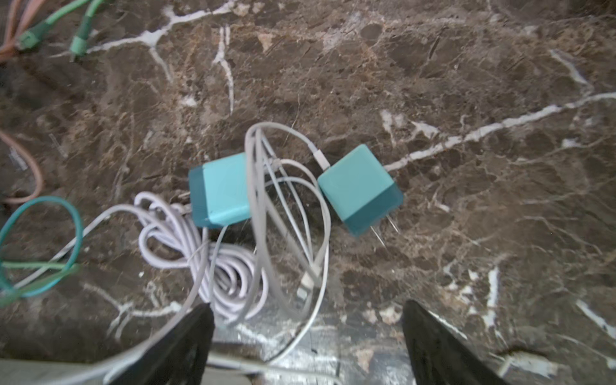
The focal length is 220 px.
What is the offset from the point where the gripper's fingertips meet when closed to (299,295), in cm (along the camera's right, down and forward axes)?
(-0.6, 2.4, 7.0)

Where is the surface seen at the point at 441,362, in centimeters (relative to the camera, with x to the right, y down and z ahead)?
(4.3, 5.1, 6.8)

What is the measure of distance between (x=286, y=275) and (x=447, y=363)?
0.118 m

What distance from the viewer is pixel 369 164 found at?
0.141 metres

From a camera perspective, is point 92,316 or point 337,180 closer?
point 337,180

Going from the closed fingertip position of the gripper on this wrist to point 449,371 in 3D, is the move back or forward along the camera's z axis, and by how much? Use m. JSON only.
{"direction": "back", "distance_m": 0.031}

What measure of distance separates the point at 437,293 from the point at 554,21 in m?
0.204

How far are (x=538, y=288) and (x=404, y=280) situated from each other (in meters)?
0.090

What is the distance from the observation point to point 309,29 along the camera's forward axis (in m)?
0.175

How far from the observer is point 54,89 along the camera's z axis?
197mm

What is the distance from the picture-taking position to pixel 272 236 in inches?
6.69

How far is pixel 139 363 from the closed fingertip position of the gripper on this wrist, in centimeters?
5.9

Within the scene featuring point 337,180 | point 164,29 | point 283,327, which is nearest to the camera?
point 337,180

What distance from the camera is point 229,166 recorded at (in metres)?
0.147

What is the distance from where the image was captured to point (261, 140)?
17.0 centimetres

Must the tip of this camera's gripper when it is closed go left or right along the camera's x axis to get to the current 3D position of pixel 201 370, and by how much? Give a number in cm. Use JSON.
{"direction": "left", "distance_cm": 4.3}

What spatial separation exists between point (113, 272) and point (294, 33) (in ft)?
0.785

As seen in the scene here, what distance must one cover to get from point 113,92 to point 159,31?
6.5cm

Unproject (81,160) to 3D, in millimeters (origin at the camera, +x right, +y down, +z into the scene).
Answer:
(-199, -25, 190)

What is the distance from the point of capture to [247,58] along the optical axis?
17.9 cm

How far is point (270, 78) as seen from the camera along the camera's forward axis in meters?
0.176

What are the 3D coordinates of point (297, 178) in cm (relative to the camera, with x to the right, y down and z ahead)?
(-0.7, -0.9, 15.8)

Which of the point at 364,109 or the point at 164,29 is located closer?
the point at 364,109

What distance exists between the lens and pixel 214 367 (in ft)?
0.554

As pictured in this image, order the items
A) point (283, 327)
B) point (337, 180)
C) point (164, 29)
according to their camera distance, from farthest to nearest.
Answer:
point (164, 29), point (283, 327), point (337, 180)

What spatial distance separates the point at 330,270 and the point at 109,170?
0.671 ft

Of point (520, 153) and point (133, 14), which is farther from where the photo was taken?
point (133, 14)
